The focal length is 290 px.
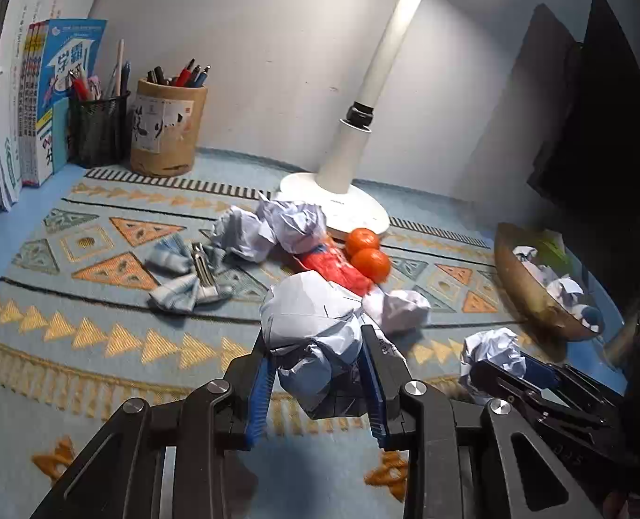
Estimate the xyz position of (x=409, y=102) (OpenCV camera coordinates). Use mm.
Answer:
(148, -257, 407)

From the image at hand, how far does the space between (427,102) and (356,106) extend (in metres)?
0.164

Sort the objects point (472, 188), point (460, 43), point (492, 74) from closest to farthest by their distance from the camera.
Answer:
point (460, 43) → point (492, 74) → point (472, 188)

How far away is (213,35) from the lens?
0.288 meters

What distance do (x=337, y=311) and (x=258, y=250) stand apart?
0.158 meters

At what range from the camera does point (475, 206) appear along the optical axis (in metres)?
0.573

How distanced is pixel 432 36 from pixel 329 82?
0.636ft

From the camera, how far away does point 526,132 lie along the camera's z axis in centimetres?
46.2

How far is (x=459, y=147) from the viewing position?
1.550 feet

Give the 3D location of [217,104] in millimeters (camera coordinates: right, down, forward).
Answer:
(-148, -227, 358)

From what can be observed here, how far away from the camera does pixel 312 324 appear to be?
100 mm

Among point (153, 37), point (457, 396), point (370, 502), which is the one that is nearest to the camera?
point (370, 502)

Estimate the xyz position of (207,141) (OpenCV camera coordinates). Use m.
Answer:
(-0.171, -0.181, 0.390)

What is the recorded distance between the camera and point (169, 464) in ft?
0.325

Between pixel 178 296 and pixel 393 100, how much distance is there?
41.6cm

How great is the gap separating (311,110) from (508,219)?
0.556 m

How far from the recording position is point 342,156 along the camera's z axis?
0.373 m

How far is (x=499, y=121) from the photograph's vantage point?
44.4 cm

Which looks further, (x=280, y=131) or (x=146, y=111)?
(x=280, y=131)

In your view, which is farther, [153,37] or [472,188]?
[472,188]

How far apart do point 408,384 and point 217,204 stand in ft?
0.973

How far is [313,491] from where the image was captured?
0.410ft

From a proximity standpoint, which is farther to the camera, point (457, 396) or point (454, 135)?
point (454, 135)
